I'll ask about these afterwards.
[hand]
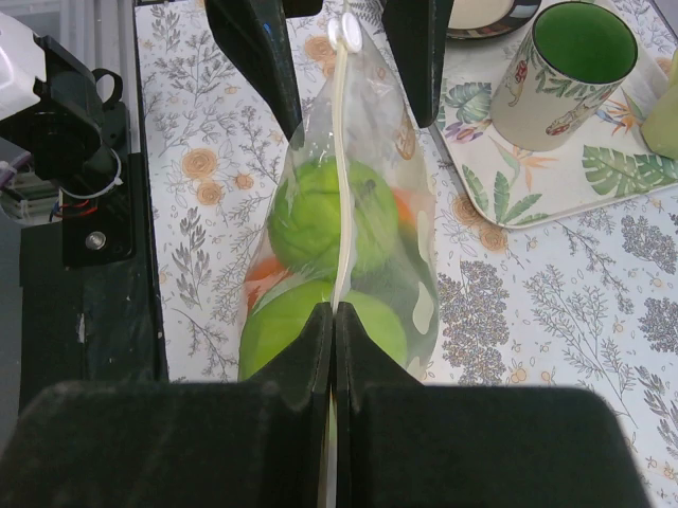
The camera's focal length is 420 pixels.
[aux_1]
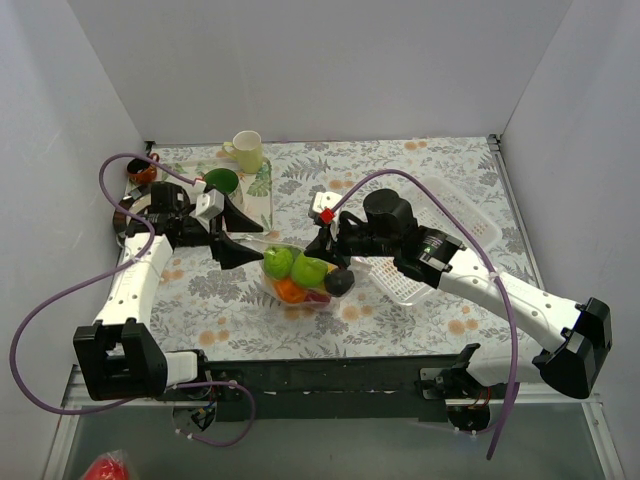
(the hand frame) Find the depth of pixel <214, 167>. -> around 46.1 cm
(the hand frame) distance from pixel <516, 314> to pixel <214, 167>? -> around 35.6 cm
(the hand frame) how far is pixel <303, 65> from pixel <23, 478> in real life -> around 55.1 cm
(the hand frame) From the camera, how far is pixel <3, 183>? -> around 44.4 cm
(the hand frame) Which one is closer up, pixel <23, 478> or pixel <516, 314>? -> pixel <23, 478>
